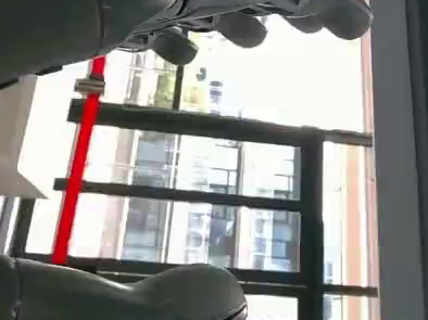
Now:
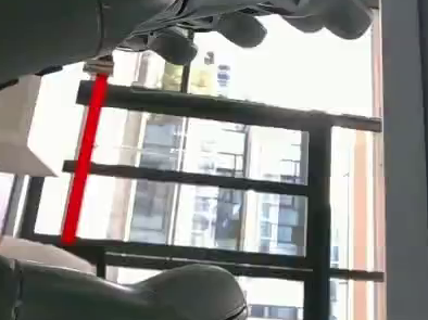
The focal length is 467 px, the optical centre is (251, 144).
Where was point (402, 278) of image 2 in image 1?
[395, 292]
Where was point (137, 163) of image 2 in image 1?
[129, 180]
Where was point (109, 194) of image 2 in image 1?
[101, 212]
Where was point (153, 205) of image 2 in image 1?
[146, 222]
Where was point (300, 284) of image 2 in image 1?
[294, 300]
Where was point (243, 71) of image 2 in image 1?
[236, 87]
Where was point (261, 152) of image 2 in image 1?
[254, 167]
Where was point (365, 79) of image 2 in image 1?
[355, 96]
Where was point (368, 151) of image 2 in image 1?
[360, 166]
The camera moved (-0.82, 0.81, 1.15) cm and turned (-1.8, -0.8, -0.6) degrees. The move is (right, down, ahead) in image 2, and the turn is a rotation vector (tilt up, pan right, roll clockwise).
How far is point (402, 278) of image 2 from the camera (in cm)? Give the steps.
Match in image 1: (395, 292)
Lens distortion: small
Corrected for the turn = (395, 292) rotated by (1.8, 0.8, 0.6) degrees = (399, 278)
Shift in x = 399 - 402 = -3 px, too small to triangulate
Estimated depth ≈ 257.7 cm
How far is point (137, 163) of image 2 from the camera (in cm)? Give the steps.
Match in image 1: (129, 180)
Lens distortion: small
Corrected for the turn = (129, 180) rotated by (1.8, 0.8, 0.6) degrees = (136, 164)
Shift in x = 136 - 137 = -1 px, too small to triangulate
Estimated depth ≈ 273.2 cm
